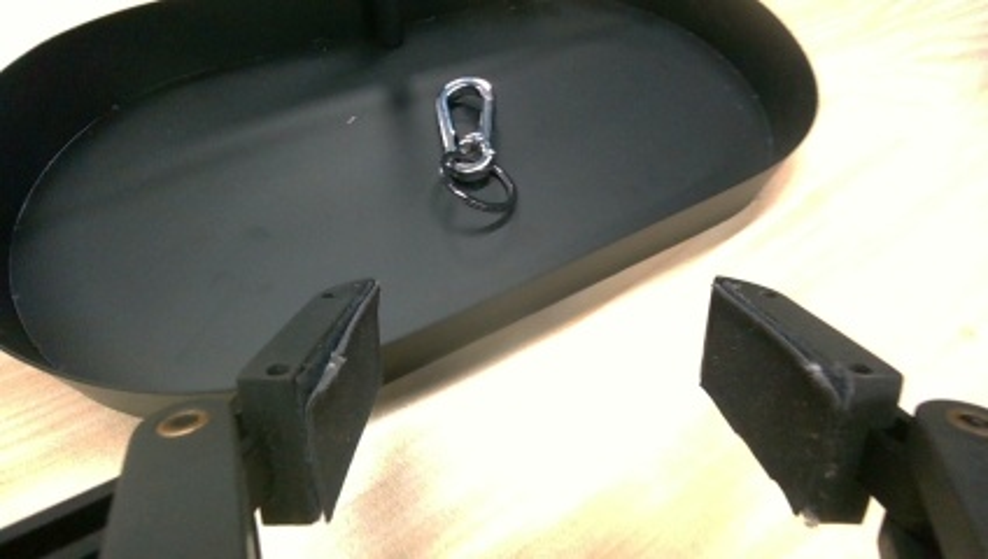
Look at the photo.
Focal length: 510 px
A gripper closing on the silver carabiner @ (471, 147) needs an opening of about 0.019m.
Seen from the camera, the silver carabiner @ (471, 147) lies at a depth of 0.191m.
